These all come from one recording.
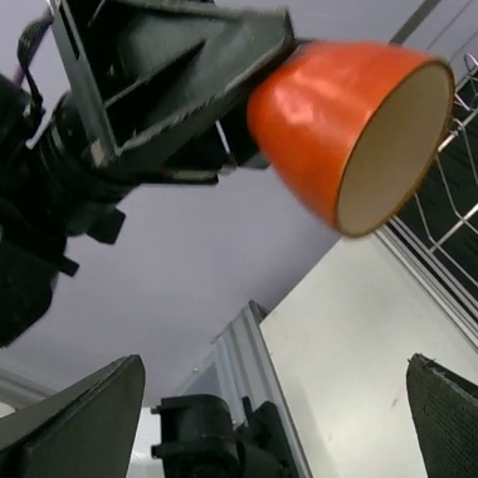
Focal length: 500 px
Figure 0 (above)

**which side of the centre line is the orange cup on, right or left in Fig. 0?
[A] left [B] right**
B

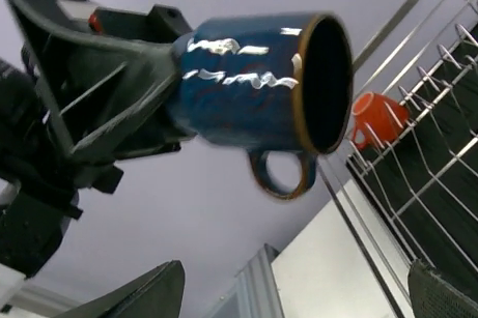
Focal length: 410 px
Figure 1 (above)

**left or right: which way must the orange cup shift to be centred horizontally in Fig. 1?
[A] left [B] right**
A

